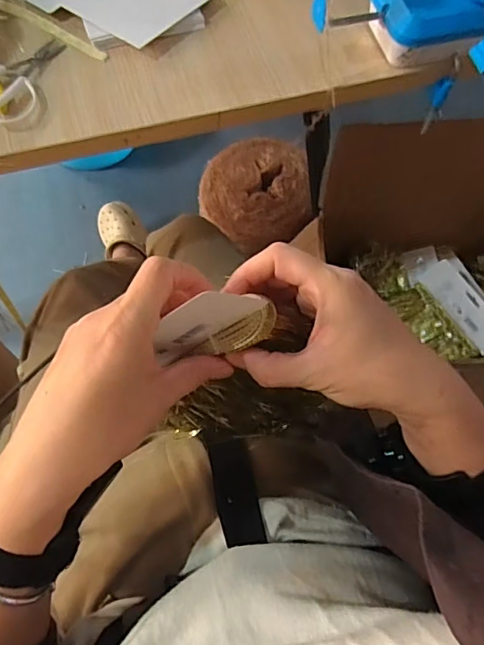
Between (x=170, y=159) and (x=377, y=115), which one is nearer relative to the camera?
(x=377, y=115)

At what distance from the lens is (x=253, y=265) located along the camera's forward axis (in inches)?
11.98

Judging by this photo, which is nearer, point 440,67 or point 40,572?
point 40,572

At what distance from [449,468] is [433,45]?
1.448ft

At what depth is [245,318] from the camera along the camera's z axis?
0.30 metres

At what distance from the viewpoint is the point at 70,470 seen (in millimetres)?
250

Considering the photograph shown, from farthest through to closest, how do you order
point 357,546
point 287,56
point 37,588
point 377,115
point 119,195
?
point 119,195 > point 377,115 > point 287,56 > point 357,546 > point 37,588

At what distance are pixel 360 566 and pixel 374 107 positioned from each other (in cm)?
85.0

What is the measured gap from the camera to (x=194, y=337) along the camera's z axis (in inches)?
12.51

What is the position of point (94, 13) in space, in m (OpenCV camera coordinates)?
(-0.173, -0.359, 0.574)

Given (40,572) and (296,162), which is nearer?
(40,572)

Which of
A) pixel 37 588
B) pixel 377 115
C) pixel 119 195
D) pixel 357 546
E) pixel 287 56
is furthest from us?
pixel 119 195

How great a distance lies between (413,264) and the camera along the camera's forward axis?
0.98 meters

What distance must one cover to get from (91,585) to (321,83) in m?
0.52

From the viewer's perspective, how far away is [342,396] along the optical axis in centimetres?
31.0

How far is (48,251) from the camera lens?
132.3 cm

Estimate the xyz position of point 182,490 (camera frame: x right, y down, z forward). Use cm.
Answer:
(-4.6, 12.7, 37.1)

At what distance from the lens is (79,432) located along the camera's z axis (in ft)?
0.82

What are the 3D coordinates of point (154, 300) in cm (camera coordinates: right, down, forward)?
(-4.7, -1.2, 26.4)

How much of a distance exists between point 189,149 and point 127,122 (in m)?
1.00

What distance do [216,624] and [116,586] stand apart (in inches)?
3.91

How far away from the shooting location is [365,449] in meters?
0.35

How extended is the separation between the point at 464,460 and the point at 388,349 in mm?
87
